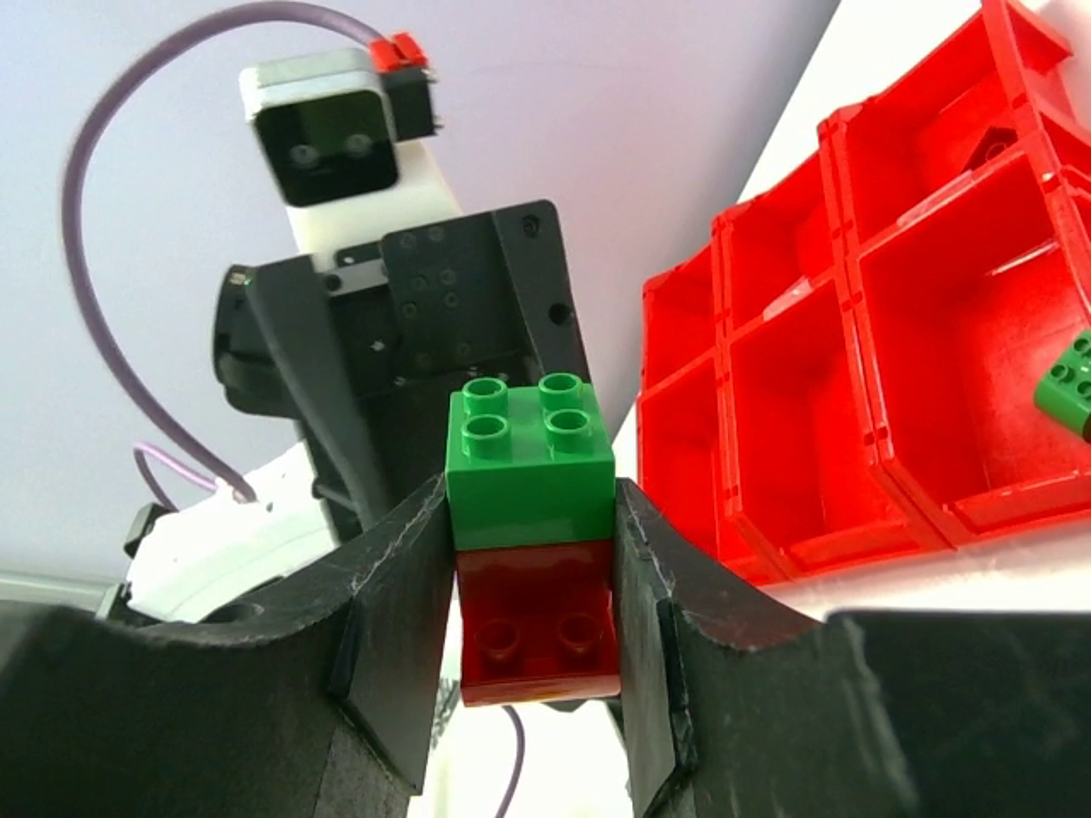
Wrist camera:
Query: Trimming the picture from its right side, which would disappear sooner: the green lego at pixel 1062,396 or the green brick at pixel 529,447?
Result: the green lego
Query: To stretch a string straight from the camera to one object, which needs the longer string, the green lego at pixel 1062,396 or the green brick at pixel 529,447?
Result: the green lego
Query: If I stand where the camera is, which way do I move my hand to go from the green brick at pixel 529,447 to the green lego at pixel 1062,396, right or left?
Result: right
